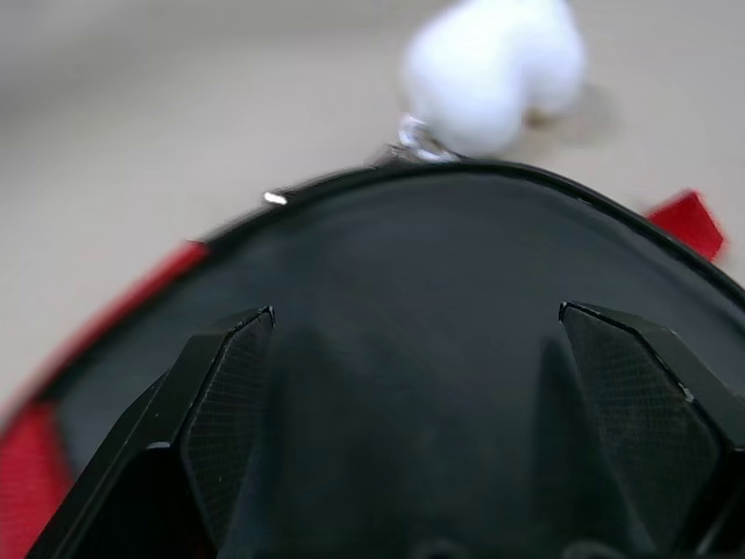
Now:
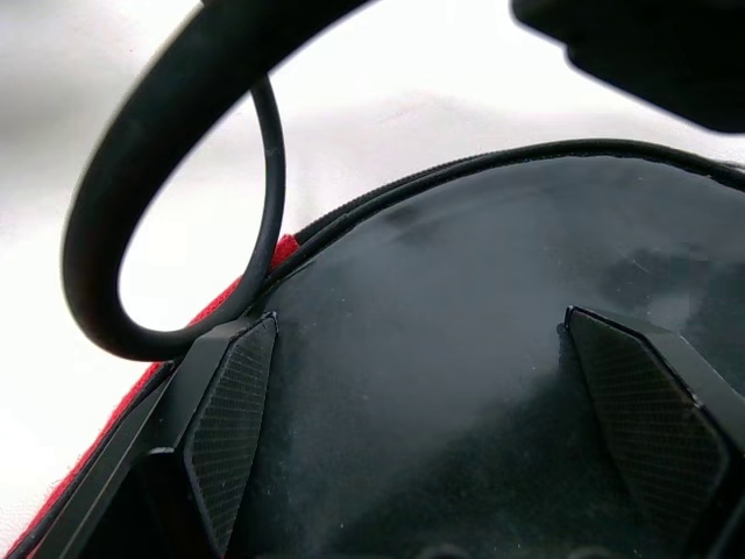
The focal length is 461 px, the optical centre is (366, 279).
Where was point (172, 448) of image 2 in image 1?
on the gripper
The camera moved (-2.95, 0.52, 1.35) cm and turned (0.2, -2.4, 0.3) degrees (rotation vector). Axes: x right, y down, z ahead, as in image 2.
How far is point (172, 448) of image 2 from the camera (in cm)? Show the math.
In image 1: it moves with the camera, so can't triangulate
Depth by eye ≈ 5.8 cm
